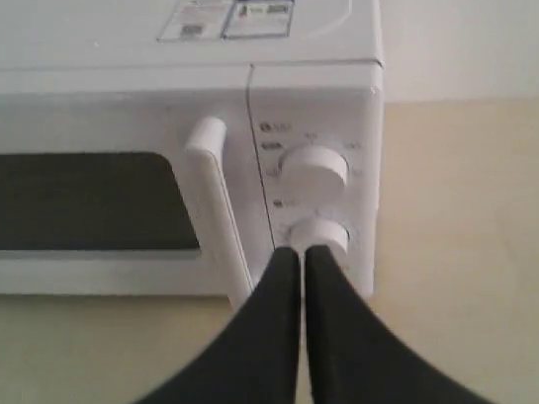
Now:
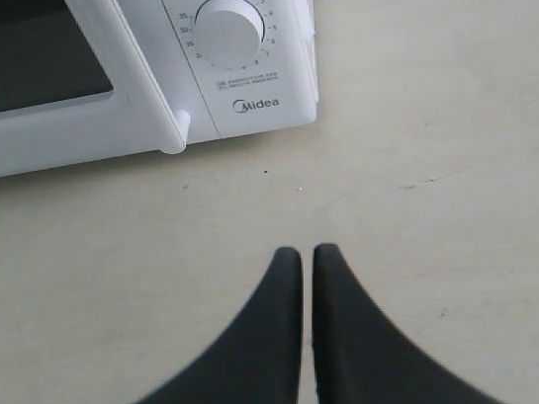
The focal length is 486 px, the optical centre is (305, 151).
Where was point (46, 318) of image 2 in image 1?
out of view
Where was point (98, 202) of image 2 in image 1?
[169, 335]
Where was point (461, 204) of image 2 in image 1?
out of view
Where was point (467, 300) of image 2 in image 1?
out of view
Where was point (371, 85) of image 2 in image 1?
[419, 250]
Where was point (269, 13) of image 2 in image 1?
[358, 230]
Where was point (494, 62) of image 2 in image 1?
[531, 250]
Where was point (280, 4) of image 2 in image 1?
[368, 225]
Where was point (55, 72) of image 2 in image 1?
[156, 231]
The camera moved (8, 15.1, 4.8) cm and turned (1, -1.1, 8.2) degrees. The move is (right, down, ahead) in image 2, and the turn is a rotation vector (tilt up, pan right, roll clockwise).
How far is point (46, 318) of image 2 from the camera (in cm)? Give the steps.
In image 1: out of view, so can't triangulate
Depth by eye: about 32.6 cm
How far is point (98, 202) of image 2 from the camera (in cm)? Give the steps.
In image 1: (169, 335)
Lens distortion: small
With the camera's turn undone = (169, 335) rotated by (-1, 1.1, -8.2) degrees = (206, 361)
Disparity in y = 361 - 202 = 159 px
Pixels from centre = 361 - 151 = 210 px
Depth = (focal length * move down - pixels from centre * move ahead) / disparity = (486 * 15.1 - 210 * 4.8) / 159 = (7338.6 - 1008) / 159 = 6330.6 / 159 = 39.8 cm
